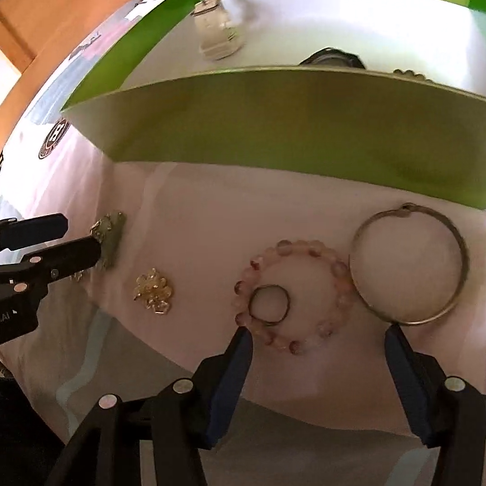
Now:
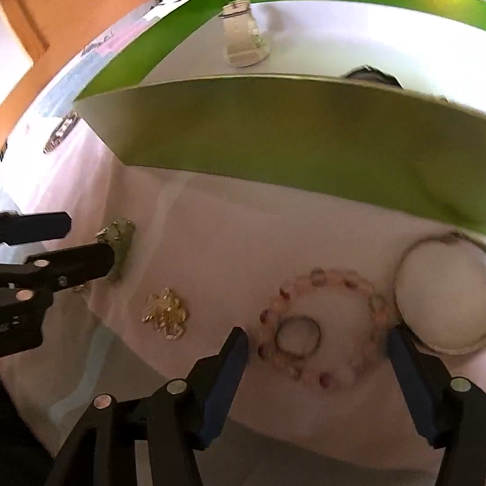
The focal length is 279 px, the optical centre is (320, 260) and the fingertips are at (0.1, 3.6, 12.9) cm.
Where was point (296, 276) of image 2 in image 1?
[265, 248]
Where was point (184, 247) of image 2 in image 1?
[168, 231]
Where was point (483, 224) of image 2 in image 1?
[448, 191]
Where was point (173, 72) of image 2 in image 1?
[154, 70]
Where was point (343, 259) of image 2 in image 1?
[308, 230]
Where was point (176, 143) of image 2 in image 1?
[155, 140]
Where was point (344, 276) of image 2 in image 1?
[308, 245]
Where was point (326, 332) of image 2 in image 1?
[294, 299]
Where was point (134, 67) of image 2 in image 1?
[116, 70]
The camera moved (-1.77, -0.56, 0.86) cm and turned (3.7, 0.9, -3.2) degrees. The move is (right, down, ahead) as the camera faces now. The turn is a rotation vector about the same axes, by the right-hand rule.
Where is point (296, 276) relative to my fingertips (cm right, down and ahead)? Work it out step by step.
Same point in image 1: (265, 248)
Lens distortion: small
Without the rotation = (265, 248) rotated by (-3.7, -0.9, 3.2) degrees = (261, 263)
Parallax in x = 261 − 296 = -35 px
Pixels from centre = 261 − 320 = -59 px
Depth = (focal length × move right − pixels from centre × move ahead) ÷ parallax = (279 × (-1.77) − (-59) × 0.86) ÷ (-35) = (-493.83 − (-50.74)) ÷ (-35) = -443.09 ÷ (-35) = 12.7 cm
Right of the camera = (x − centre x) × depth ÷ focal length = (296 − 320) × 12.7 ÷ 279 = -1.1 cm
Down from the camera = (y − centre y) × depth ÷ focal length = (276 − 260) × 12.7 ÷ 279 = 0.7 cm
From the fingertips = (right, down, depth) − fingertips = (-1.1, 0.7, 12.7) − (0.1, 3.6, 12.9) = (-1.2, -2.9, -0.2) cm
Would the fingertips close on that exact spot? no
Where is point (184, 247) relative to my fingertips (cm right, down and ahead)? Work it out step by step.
Same point in image 1: (168, 231)
Lens distortion: too large to triangulate
Depth by eye ≈ 13.7 cm
Right of the camera ≈ -7.3 cm
Down from the camera ≈ -0.7 cm
From the fingertips = (right, down, depth) − fingertips = (-7.3, -0.7, 13.7) − (0.1, 3.6, 12.9) = (-7.4, -4.3, 0.8) cm
Would the fingertips close on that exact spot? no
